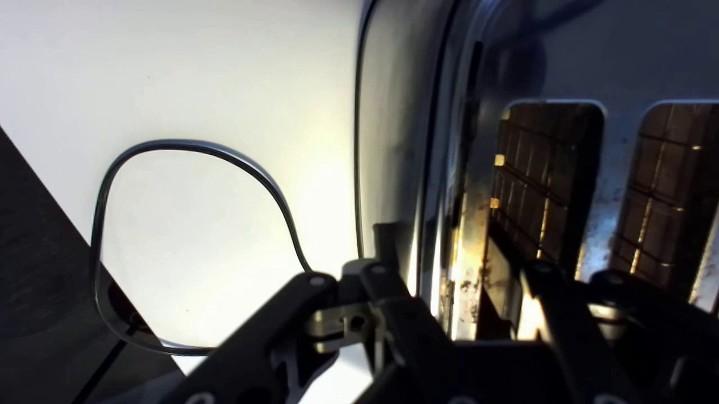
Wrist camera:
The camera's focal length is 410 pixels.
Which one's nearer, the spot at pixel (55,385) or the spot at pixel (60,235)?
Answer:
It looks like the spot at pixel (60,235) is nearer.
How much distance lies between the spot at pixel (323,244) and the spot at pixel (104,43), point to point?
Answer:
Straight line: 21.7 centimeters.
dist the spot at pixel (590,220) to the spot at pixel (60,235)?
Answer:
Just about 79.7 centimeters.
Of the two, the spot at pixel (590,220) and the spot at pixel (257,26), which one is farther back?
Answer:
The spot at pixel (257,26) sits farther back.
